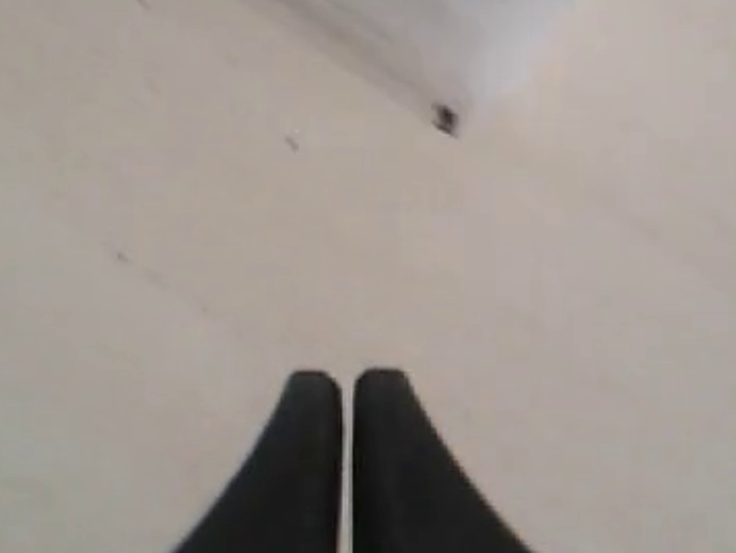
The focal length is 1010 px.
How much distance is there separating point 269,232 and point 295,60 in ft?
0.193

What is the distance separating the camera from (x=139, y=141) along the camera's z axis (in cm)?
31.4

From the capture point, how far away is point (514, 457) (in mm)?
305

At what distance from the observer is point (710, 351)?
319 millimetres

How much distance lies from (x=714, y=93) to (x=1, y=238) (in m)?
0.234

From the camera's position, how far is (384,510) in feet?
0.290

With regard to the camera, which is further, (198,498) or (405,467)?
(198,498)

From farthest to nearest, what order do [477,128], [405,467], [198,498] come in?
[477,128] → [198,498] → [405,467]

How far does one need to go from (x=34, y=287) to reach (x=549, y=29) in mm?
186

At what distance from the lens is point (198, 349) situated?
30.2cm

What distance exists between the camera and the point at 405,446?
98mm

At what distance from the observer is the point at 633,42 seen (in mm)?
342

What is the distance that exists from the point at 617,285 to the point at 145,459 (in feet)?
0.496

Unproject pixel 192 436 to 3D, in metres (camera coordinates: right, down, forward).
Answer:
(-0.050, 0.045, 0.296)

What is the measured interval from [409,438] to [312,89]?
23.8 centimetres

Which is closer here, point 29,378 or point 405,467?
point 405,467

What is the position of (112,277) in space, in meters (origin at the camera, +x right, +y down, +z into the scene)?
(-0.076, 0.000, 0.303)

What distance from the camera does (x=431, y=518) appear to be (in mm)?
86

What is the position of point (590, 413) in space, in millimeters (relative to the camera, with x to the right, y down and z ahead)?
(66, 40, 311)

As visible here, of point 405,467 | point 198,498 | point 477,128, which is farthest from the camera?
point 477,128

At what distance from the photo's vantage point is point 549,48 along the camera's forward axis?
33.8cm

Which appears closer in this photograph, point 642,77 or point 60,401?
point 60,401

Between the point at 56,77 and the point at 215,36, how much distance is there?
0.169 ft
